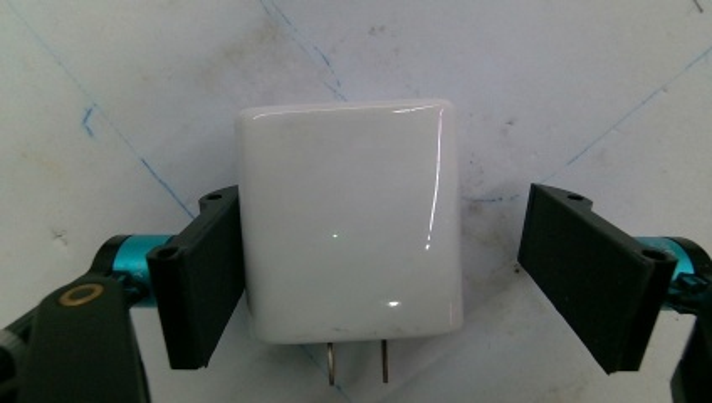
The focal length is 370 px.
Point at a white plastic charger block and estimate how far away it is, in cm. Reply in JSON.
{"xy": [350, 200], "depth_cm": 7.4}
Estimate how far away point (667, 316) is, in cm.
9.6
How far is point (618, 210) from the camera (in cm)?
10.0
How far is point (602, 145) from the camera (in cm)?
9.9
